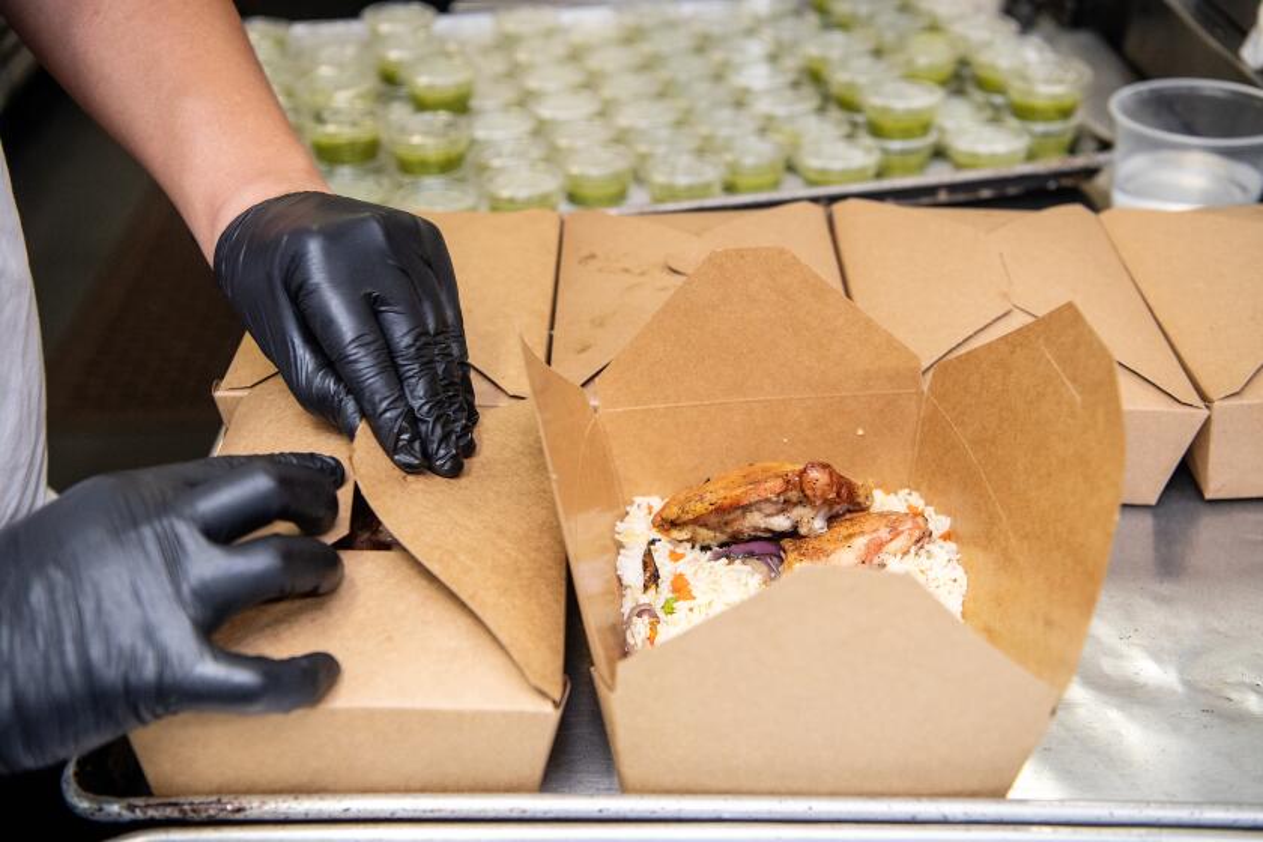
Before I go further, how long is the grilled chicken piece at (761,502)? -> 3.7 inches
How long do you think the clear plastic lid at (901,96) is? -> 2.2 inches
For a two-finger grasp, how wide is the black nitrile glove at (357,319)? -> 3.4 inches
